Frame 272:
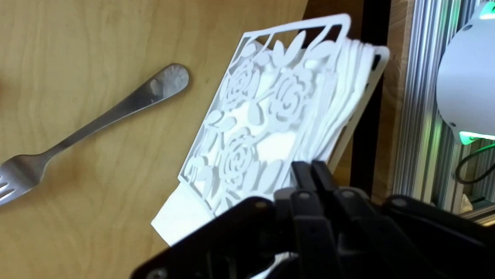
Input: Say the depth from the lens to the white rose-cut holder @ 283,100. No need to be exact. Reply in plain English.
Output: About 19 cm.
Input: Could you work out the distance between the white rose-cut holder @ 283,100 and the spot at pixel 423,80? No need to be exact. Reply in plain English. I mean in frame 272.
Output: Looks like 29 cm.
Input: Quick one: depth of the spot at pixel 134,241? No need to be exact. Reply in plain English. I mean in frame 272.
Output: Somewhere near 31 cm.
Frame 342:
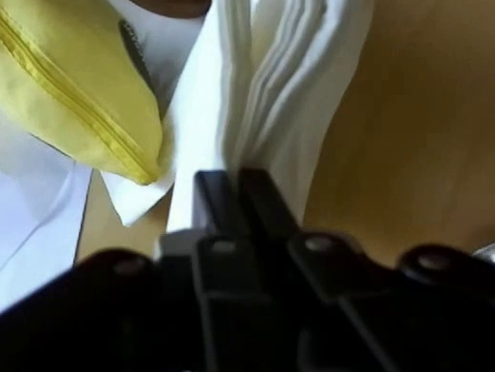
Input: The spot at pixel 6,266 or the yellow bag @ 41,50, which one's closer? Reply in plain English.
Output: The yellow bag @ 41,50 is nearer.
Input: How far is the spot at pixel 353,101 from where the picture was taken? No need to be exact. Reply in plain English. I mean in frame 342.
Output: 40 cm from the camera.
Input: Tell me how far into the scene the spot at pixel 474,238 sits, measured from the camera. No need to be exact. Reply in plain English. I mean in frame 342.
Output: Roughly 39 cm from the viewpoint.
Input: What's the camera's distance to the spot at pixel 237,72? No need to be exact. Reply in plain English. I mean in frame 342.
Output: About 17 cm.
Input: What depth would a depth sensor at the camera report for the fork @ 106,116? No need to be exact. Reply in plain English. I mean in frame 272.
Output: 27 cm, roughly.
